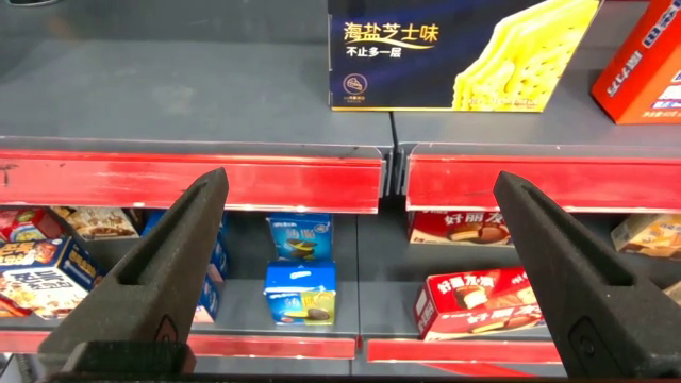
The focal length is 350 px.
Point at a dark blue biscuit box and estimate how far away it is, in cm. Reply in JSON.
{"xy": [301, 230], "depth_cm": 54.3}
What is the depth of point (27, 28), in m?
0.333
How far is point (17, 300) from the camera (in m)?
0.497
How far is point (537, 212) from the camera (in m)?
0.100
